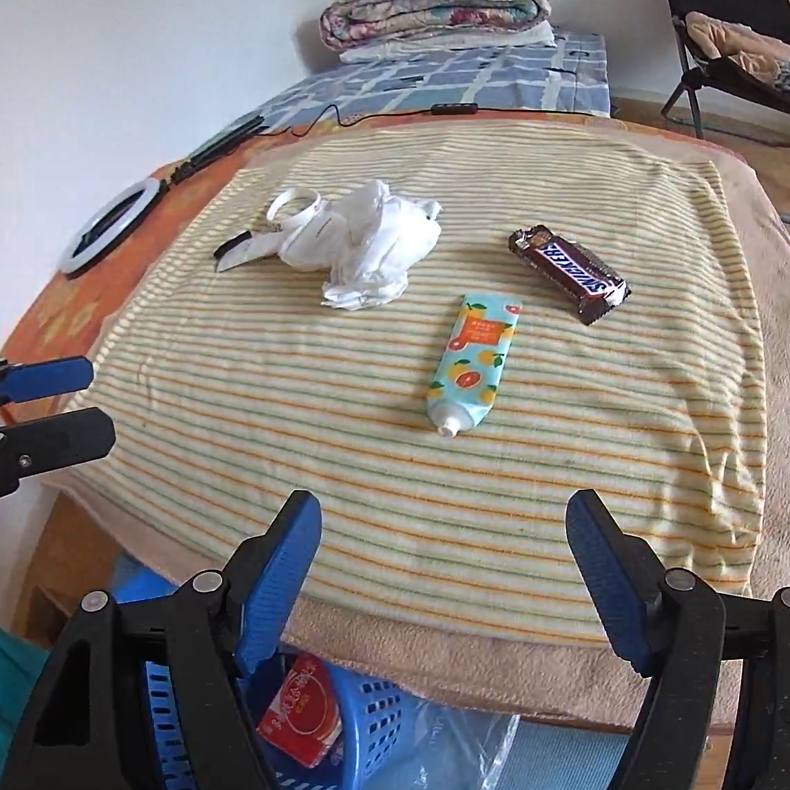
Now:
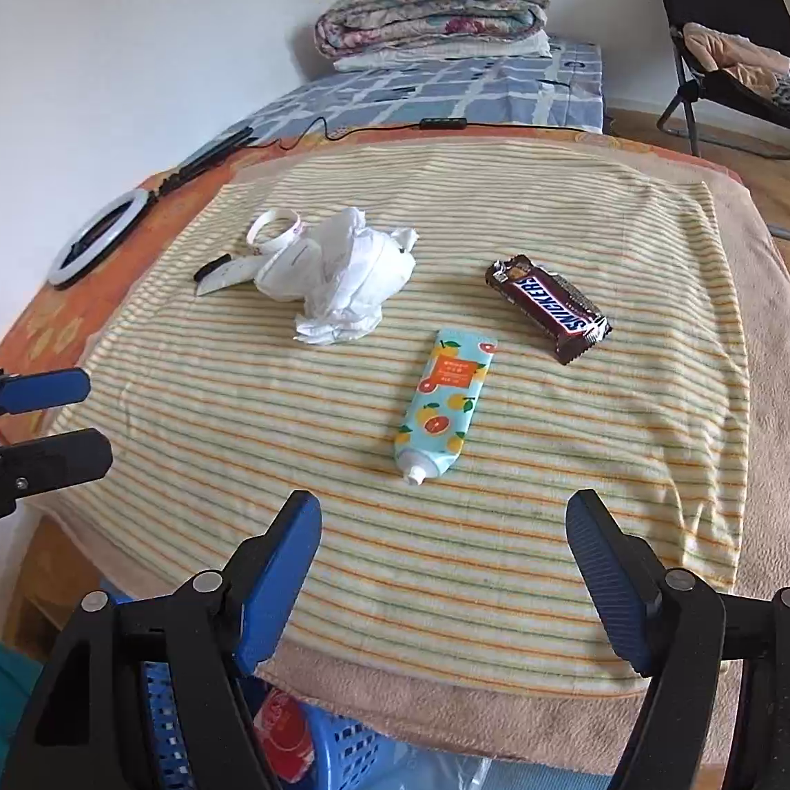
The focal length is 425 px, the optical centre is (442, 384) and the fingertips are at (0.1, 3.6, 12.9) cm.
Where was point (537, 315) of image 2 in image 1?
[560, 278]
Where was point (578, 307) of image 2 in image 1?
[598, 272]
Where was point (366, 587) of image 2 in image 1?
[400, 542]
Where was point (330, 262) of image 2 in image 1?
[357, 230]
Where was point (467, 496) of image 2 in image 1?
[500, 447]
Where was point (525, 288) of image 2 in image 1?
[547, 254]
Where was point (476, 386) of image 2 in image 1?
[505, 343]
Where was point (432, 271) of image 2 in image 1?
[454, 241]
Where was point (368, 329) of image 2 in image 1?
[394, 295]
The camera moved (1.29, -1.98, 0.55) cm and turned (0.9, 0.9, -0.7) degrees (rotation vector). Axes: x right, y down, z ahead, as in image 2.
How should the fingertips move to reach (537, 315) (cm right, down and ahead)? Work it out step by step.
Match in image 1: (560, 278)
Lens distortion: too large to triangulate
Estimated depth ≈ 24.8 cm
Right of the camera ≈ 5.7 cm
Down from the camera ≈ -4.1 cm
Offset = (right, down, depth) − fingertips = (5.7, -4.1, 24.8) − (0.1, 3.6, 12.9) = (5.6, -7.7, 11.9) cm
Between the fingers? no
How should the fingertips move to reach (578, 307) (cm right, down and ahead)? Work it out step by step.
Match in image 1: (598, 272)
Lens distortion: too large to triangulate
Estimated depth ≈ 25.2 cm
Right of the camera ≈ 8.4 cm
Down from the camera ≈ -4.8 cm
Offset = (right, down, depth) − fingertips = (8.4, -4.8, 25.2) − (0.1, 3.6, 12.9) = (8.3, -8.4, 12.3) cm
Between the fingers? no
